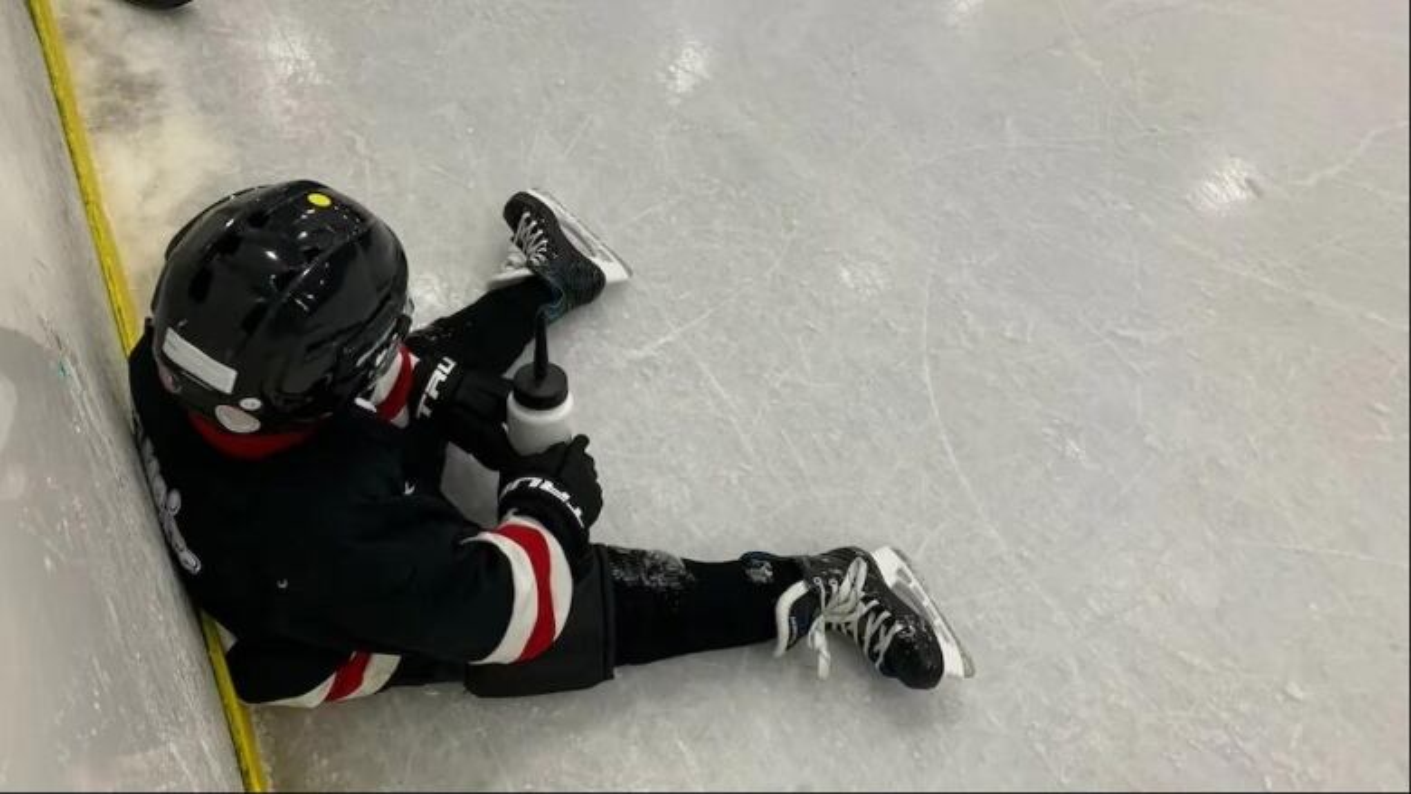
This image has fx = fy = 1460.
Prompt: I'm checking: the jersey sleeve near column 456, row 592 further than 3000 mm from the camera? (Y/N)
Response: N

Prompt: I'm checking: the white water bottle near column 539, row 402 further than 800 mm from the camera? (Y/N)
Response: Y

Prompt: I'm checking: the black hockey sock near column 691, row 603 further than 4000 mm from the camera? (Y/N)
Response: N

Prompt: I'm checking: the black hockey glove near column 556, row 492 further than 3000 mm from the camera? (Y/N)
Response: N

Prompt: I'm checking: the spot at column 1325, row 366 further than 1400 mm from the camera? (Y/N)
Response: Y

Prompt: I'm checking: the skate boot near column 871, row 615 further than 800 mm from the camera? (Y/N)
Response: Y

